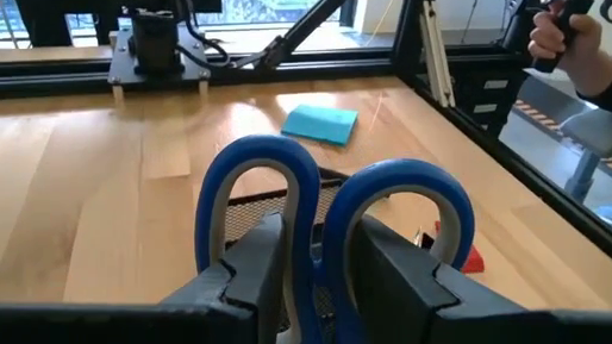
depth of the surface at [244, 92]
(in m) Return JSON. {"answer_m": 0.512}
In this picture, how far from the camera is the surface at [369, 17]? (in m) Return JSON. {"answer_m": 3.138}
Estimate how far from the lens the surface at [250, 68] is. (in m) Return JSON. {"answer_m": 0.523}
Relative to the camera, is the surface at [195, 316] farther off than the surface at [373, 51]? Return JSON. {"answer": false}
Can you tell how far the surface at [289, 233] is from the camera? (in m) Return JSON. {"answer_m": 0.098}
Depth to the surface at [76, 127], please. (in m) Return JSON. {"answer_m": 0.412}
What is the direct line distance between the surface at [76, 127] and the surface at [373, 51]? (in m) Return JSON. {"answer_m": 0.430}
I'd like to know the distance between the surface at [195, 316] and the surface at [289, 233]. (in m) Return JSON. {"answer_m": 0.063}
